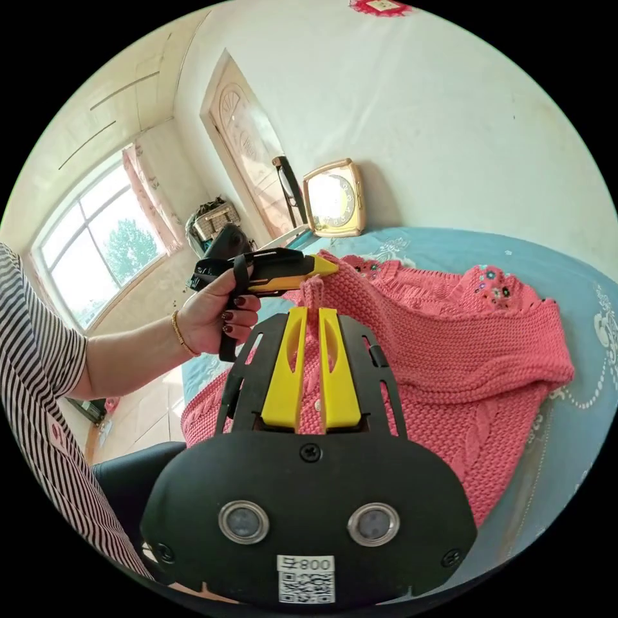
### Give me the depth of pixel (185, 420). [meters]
Pixel (185, 420) sits about 0.295 meters away.

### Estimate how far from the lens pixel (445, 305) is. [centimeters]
The camera is 26.5 centimeters from pixel (445, 305).

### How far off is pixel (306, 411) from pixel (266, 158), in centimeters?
About 160.2 centimeters.

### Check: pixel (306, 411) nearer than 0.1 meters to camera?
No.

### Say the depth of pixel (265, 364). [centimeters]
Around 7.9 centimeters.

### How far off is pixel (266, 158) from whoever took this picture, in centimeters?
Maybe 105.2 centimeters.

